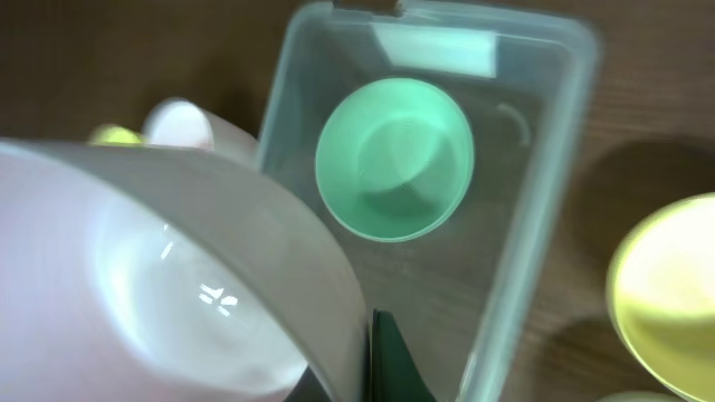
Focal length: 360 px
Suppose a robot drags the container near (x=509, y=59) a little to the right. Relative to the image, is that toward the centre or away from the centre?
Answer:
away from the centre
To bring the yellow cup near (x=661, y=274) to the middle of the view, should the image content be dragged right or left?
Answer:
left
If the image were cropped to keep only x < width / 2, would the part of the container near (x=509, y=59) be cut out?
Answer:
yes
